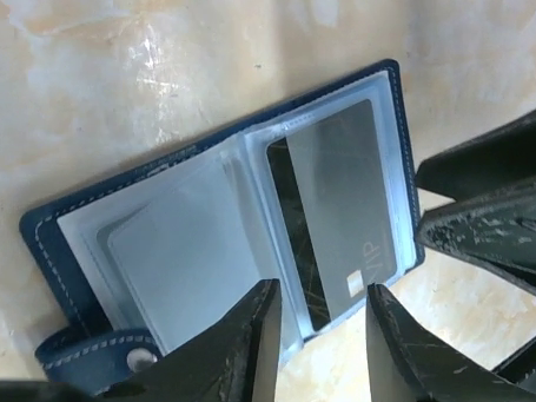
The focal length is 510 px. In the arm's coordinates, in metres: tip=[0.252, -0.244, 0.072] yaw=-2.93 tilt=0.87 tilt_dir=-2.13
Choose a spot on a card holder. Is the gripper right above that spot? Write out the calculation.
Card holder: at (280, 201)
Spot straight below the gripper: (233, 254)
Offset right in the image ≈ 0.020 m
Offset up in the image ≈ 0.017 m
Image right, in the arm's axes = (cos(yaw), sin(yaw)) = (cos(-2.93), sin(-2.93)) = (-0.978, -0.210)
Image up, in the arm's axes = (-sin(yaw), cos(yaw)) = (0.210, -0.978)
Move = offset right · image right + offset up · image up = 0.020 · (-0.978, -0.210) + 0.017 · (0.210, -0.978) = (-0.016, -0.021) m
New position = tip + move = (0.252, -0.244) + (-0.016, -0.021) = (0.236, -0.265) m
Distance to move = √((-0.016)² + (-0.021)²) = 0.026 m
Lined up (within 0.02 m)? 0.026 ≥ 0.02, so no
